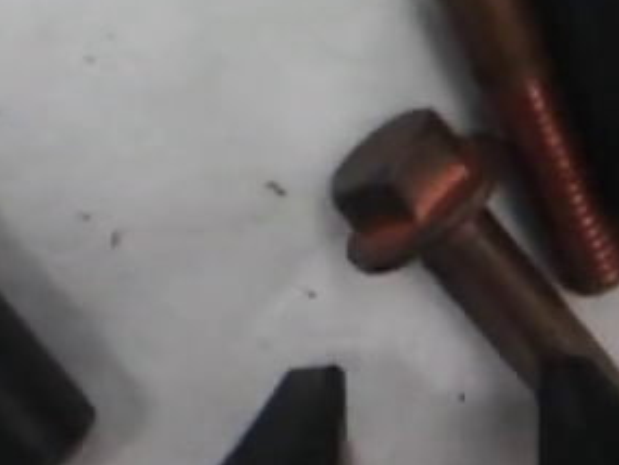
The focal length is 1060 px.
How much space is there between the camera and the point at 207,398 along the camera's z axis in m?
0.122

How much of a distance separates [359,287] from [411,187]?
0.82 inches

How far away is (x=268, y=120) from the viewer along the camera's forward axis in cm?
11.2

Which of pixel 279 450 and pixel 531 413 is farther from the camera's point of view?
pixel 531 413

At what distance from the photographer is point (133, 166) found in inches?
4.47

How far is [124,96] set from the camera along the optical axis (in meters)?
0.111

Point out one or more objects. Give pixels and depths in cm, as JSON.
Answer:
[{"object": "shorter bolt", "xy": [413, 192], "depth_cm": 10.1}]

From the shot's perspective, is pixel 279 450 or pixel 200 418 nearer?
pixel 279 450

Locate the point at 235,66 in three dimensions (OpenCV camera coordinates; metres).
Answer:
(-0.008, -0.017, 0.110)

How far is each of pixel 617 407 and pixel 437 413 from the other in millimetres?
26

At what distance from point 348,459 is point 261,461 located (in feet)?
0.102

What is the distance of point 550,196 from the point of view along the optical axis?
0.106 m

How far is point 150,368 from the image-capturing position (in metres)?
0.121

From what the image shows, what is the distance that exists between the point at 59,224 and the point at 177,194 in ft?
0.040

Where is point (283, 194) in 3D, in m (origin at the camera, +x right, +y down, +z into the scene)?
(-0.003, -0.004, 0.115)

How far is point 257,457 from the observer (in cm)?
9.7

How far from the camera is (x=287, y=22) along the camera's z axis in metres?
0.109
